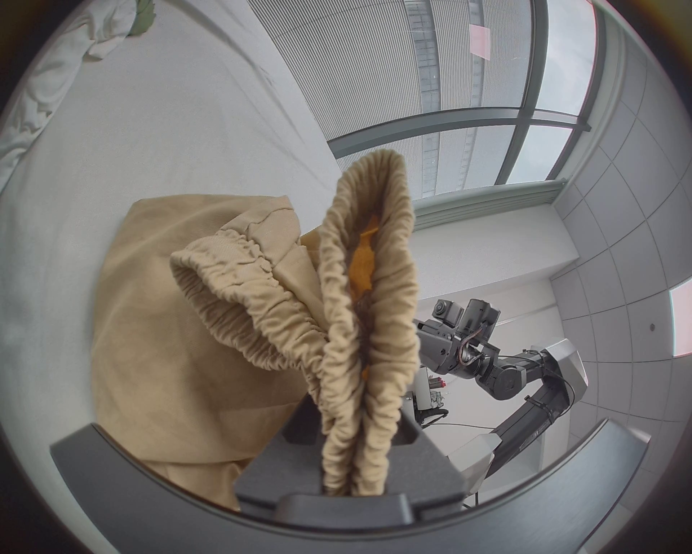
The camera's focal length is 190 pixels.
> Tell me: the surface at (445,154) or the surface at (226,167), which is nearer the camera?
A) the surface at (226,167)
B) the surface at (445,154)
A) the surface at (226,167)
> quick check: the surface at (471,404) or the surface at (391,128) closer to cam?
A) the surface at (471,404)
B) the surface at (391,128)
B) the surface at (391,128)
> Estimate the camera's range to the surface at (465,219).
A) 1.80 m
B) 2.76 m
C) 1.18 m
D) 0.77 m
A) 1.80 m
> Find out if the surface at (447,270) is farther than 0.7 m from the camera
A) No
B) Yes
B) Yes
